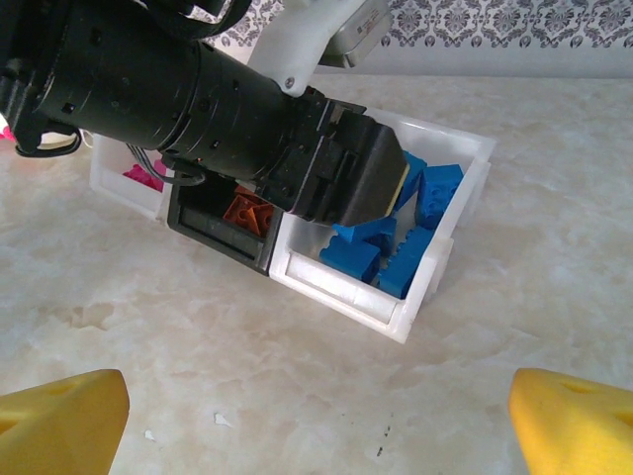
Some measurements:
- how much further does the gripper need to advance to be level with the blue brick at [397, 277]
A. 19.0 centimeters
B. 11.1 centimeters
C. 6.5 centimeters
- A.
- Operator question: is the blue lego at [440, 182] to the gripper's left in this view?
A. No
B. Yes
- A.
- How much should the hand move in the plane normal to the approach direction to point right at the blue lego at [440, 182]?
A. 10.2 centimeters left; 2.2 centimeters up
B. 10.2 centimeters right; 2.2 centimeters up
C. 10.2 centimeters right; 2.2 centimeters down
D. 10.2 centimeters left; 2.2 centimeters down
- C.
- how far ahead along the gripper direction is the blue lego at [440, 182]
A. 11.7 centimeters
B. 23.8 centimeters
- B.
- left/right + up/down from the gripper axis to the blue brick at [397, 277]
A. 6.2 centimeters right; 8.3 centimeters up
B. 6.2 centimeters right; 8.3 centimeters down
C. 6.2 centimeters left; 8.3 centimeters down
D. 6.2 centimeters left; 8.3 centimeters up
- B.
